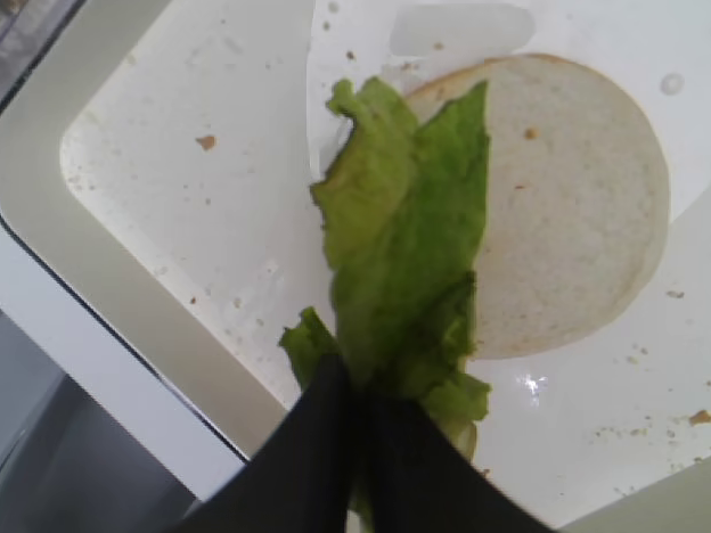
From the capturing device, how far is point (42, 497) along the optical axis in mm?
364

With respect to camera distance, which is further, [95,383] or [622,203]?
[95,383]

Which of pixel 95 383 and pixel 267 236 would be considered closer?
pixel 267 236

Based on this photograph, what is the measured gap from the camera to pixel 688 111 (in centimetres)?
15.7

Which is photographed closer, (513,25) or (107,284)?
(513,25)

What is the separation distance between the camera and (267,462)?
0.08m

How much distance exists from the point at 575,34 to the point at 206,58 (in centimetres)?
11.1

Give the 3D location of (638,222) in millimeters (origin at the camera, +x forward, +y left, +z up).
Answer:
(159, -81, 13)

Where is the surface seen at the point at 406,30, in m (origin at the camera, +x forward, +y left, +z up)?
(0.162, -0.015, 0.070)

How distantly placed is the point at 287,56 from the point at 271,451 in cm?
12.9

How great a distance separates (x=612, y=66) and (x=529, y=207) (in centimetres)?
4.5

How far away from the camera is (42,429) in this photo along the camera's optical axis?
39.2cm

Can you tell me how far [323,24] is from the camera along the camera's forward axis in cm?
16.6

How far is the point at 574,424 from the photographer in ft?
0.66

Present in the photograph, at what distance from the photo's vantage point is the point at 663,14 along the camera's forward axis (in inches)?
5.89

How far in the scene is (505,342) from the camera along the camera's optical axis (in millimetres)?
183

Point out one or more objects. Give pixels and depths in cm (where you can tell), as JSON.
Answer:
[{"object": "green lettuce leaf", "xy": [407, 240]}, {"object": "silvery tray", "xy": [139, 275], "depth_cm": 20.7}]

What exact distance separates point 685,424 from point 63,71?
0.770ft
